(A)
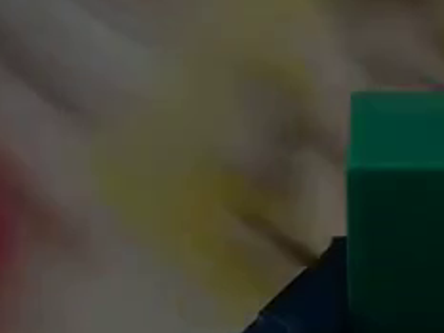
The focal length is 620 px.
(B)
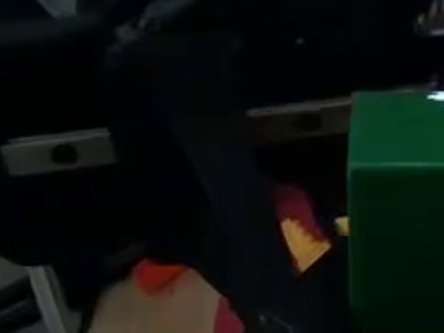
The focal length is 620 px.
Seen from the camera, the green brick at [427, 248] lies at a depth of 0.07 meters.
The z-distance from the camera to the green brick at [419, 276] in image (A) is 0.08 meters.
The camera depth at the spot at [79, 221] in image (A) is 0.42 meters.
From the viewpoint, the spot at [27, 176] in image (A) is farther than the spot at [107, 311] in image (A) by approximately 0.07 meters.
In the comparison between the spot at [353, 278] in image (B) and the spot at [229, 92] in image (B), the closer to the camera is the spot at [353, 278] in image (B).
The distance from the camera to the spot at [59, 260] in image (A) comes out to 0.42 meters.
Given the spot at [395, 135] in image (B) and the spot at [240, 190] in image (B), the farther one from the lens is the spot at [240, 190] in image (B).
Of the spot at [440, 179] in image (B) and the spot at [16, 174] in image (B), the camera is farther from the spot at [16, 174] in image (B).
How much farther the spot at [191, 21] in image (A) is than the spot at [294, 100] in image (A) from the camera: 0.10 meters.
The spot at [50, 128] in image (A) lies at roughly 0.46 meters from the camera.
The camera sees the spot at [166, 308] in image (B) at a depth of 0.67 meters.
